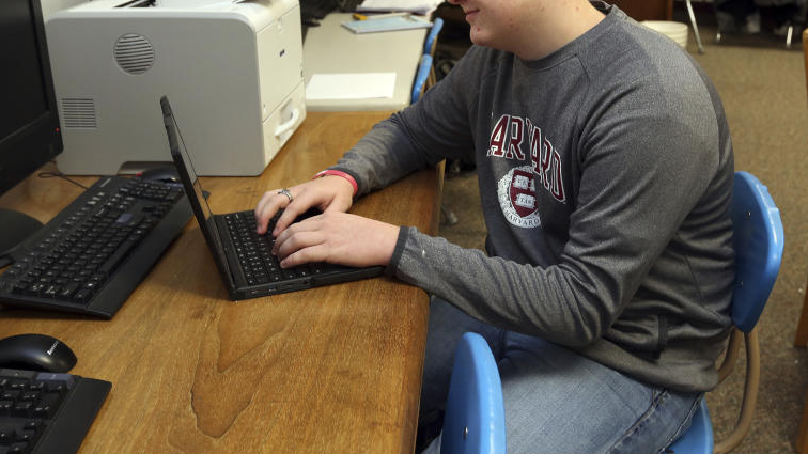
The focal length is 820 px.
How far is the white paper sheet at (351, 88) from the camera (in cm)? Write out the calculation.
Edges: (306, 87), (395, 85)
Physical span: about 22.8 cm
Apparent span = sqrt((395 - 306)^2 + (87 - 85)^2) = 89 px
Depth = focal length * physical span / apparent span = 820 * 22.8 / 89 = 210.1 cm
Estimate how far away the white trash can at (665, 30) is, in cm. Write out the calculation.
Edges: (641, 22), (686, 48)
Physical span: about 31.3 cm
Apparent span = sqrt((686 - 641)^2 + (48 - 22)^2) = 52 px
Depth = focal length * physical span / apparent span = 820 * 31.3 / 52 = 493.6 cm
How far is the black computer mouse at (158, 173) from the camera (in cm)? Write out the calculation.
Edges: (138, 174), (179, 177)
Physical span: about 7.1 cm
Apparent span = sqrt((179 - 138)^2 + (177 - 174)^2) = 41 px
Depth = focal length * physical span / apparent span = 820 * 7.1 / 41 = 142.0 cm
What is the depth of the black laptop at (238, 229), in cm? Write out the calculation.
Edges: (160, 98), (383, 274)
Physical span: about 38.2 cm
Apparent span = sqrt((383 - 160)^2 + (274 - 98)^2) = 284 px
Depth = focal length * physical span / apparent span = 820 * 38.2 / 284 = 110.3 cm
